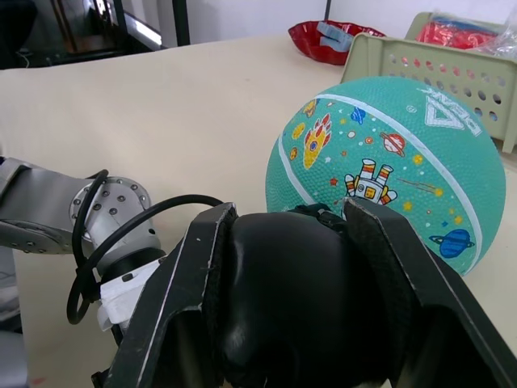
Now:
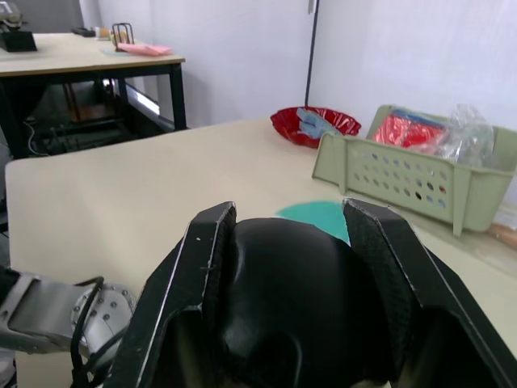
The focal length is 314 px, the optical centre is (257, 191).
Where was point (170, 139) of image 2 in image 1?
[173, 54]
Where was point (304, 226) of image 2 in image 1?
on the gripper
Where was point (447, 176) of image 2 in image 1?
[505, 81]
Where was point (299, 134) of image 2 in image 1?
[322, 47]
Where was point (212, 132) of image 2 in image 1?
[221, 47]
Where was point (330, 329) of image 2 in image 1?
on the gripper
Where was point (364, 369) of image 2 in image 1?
on the gripper
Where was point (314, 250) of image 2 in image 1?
on the gripper
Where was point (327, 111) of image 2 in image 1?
[351, 26]
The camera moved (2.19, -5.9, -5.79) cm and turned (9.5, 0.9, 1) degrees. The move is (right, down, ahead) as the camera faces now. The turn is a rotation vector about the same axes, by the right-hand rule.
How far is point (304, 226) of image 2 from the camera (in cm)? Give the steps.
Same point in image 1: it moves with the camera, so can't triangulate
Depth by eye ≈ 8.6 cm
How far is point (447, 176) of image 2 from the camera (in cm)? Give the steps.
Same point in image 1: (505, 81)
Lens distortion: too large to triangulate
Depth by eye ≈ 49.2 cm
